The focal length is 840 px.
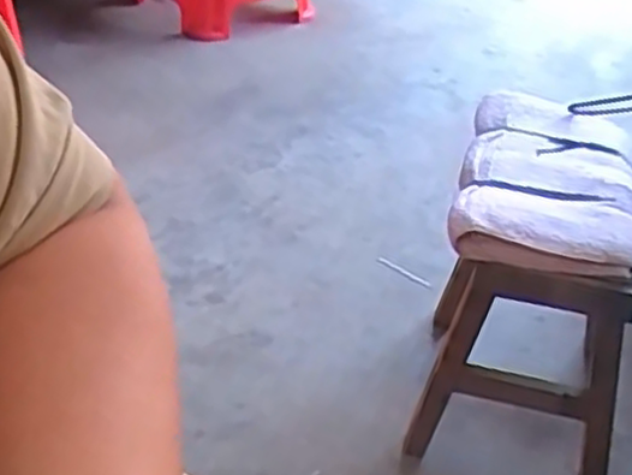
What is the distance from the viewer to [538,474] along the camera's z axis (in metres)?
1.040

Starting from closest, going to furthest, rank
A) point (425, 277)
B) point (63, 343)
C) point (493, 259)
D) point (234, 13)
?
point (63, 343), point (493, 259), point (425, 277), point (234, 13)

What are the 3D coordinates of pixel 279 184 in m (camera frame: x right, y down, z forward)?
(-0.073, -0.106, 1.681)

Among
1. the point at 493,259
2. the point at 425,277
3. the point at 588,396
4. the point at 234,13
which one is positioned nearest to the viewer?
the point at 493,259

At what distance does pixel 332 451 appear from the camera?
44.56 inches

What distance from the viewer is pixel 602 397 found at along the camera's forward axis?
0.954 metres

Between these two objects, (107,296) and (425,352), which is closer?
(107,296)

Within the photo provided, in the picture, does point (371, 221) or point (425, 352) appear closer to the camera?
point (425, 352)

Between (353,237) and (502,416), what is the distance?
1.659 feet

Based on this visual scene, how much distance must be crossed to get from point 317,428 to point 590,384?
1.251 ft

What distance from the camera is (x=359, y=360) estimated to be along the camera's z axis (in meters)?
1.201

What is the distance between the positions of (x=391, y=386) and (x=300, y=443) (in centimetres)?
14.7

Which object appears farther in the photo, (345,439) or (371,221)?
(371,221)

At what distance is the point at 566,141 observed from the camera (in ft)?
3.431

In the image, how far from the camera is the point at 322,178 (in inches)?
61.44

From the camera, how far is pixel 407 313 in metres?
1.264

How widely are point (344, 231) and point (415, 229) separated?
124 mm

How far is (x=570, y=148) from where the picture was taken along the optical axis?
1.033 m

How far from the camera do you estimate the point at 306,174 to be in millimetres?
1617

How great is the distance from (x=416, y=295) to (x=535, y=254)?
1.556 ft

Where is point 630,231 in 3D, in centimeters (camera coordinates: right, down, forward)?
(34.1, -0.7, 89.5)

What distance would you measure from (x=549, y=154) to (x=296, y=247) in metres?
0.481

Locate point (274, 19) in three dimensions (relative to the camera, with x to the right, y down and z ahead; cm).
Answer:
(-10.6, -56.2, 218.3)
